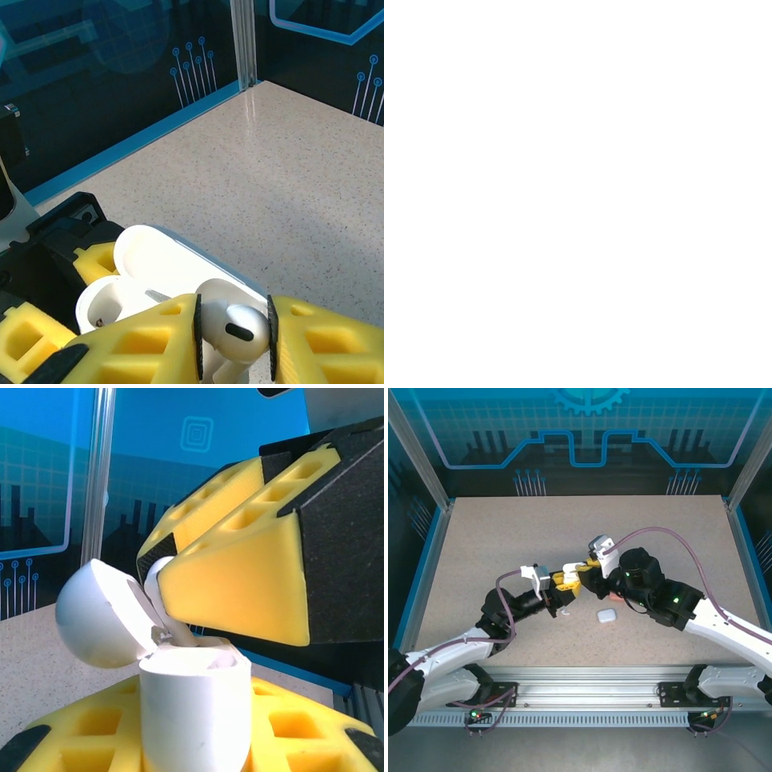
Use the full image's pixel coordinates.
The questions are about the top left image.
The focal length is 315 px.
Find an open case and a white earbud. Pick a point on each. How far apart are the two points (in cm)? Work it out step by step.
Open case: at (162, 268), depth ≈ 10.2 cm
White earbud: at (232, 328), depth ≈ 8.4 cm
Offset across the image ≈ 2.6 cm
Depth offset = 10.2 - 8.4 = 1.8 cm
Distance = √(offset across the image² + depth offset²) = √(2.6² + 1.8²) = 3.2 cm
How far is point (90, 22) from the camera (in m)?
0.564
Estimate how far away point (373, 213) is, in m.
0.495
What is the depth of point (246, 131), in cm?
68.3
